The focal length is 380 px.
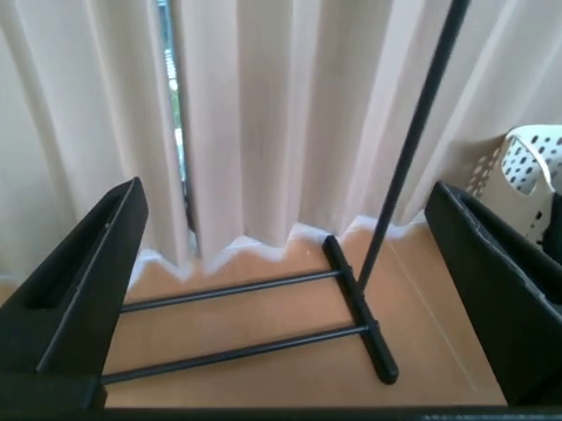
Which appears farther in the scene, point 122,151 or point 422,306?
point 422,306

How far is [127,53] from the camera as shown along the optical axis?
62.7 cm

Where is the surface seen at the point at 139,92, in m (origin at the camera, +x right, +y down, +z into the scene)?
(-0.253, -0.211, 0.670)

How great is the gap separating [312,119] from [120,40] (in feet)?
1.404

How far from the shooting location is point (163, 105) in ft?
2.188

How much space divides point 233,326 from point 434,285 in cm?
54.2

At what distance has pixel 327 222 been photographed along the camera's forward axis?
1.067 meters

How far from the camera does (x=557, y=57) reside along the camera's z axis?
89.0 cm

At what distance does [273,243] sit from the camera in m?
1.025

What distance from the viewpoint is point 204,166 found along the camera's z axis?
78.8 cm

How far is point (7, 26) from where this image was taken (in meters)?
0.545

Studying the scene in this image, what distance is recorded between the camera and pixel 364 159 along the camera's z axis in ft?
3.007

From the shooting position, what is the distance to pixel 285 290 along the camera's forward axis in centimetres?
98.7

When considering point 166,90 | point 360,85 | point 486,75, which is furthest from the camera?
point 486,75

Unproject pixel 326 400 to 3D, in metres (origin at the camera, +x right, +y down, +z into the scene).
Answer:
(0.093, 0.398, 0.801)

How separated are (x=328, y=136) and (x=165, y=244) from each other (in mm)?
476

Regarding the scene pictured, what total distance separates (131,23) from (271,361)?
0.715m

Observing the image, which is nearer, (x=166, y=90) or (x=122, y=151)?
(x=166, y=90)

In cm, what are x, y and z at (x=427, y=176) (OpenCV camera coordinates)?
(38.6, -9.2, 102.9)

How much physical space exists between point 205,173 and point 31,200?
1.252 feet

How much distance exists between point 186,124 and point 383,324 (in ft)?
2.142

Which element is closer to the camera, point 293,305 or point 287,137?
point 287,137

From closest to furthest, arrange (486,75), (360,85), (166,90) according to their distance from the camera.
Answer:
(166,90) < (360,85) < (486,75)
